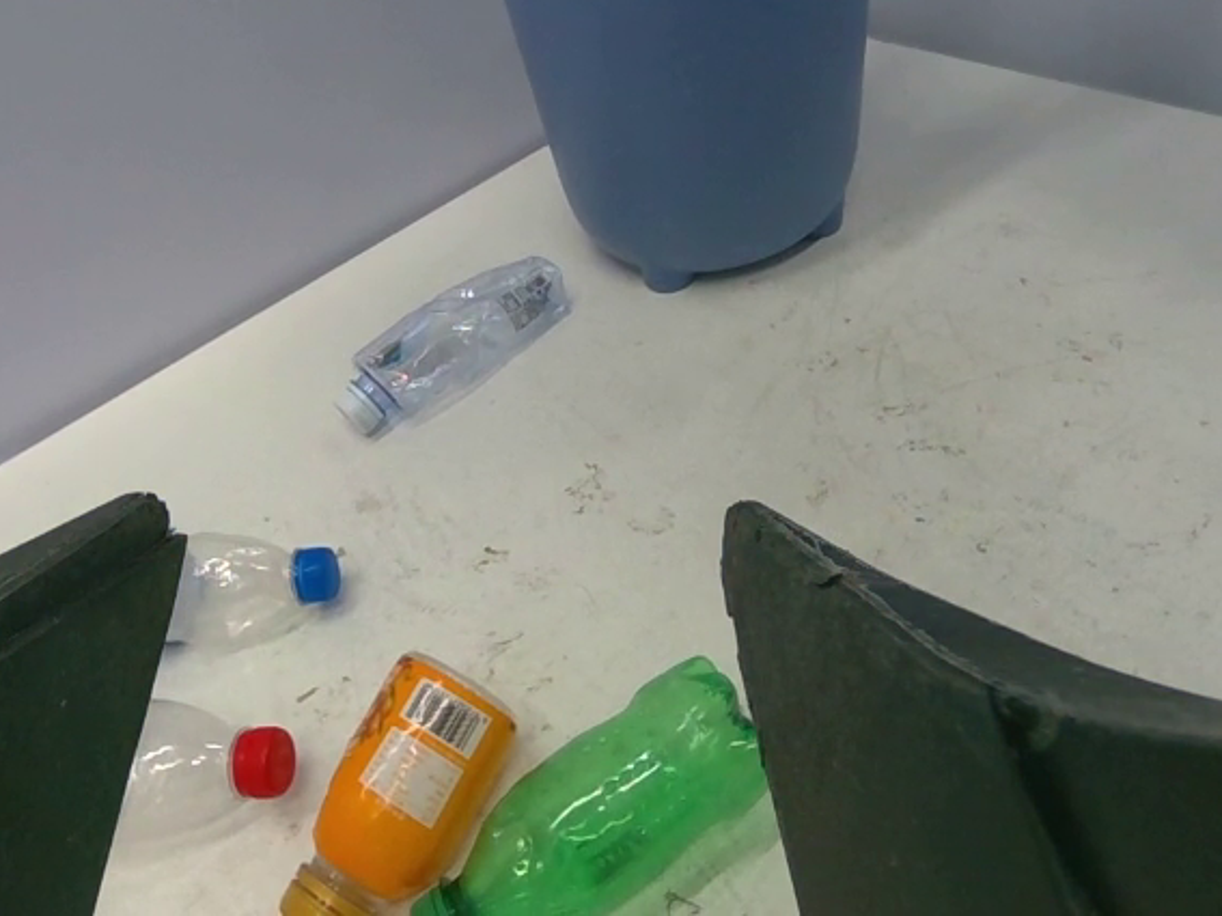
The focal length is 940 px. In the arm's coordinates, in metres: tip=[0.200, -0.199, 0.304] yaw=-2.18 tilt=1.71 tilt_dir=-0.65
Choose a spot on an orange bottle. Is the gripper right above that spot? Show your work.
Orange bottle: pixel (414, 766)
Where the gripper would land: below the image
Gap right in the image ≈ -0.082 m
Gap up in the image ≈ 0.084 m
Image right, in the arm's axes = (cos(yaw), sin(yaw)) = (cos(-2.18), sin(-2.18)) = (-0.572, -0.820)
Image up, in the arm's axes = (-sin(yaw), cos(yaw)) = (0.820, -0.572)
Move = gap right · image right + gap up · image up = -0.082 · (-0.572, -0.820) + 0.084 · (0.820, -0.572) = (0.116, 0.019) m
New position = tip + move = (0.200, -0.199) + (0.116, 0.019) = (0.316, -0.180) m
Length of the move = √(0.116² + 0.019²) = 0.118 m
Lined up (within 0.02 m)? 0.118 ≥ 0.02, so no
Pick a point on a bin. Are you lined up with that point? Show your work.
Bin: pixel (690, 76)
Where the gripper would land: below the image
Gap right in the image ≈ 0.093 m
Gap up in the image ≈ 0.411 m
Image right, in the arm's axes = (cos(yaw), sin(yaw)) = (cos(-2.18), sin(-2.18)) = (-0.572, -0.820)
Image up, in the arm's axes = (-sin(yaw), cos(yaw)) = (0.820, -0.572)
Move = gap right · image right + gap up · image up = 0.093 · (-0.572, -0.820) + 0.411 · (0.820, -0.572) = (0.284, -0.311) m
New position = tip + move = (0.200, -0.199) + (0.284, -0.311) = (0.484, -0.510) m
Length of the move = √(0.284² + (-0.311)²) = 0.421 m
Lined up (within 0.02 m)? 0.421 ≥ 0.02, so no
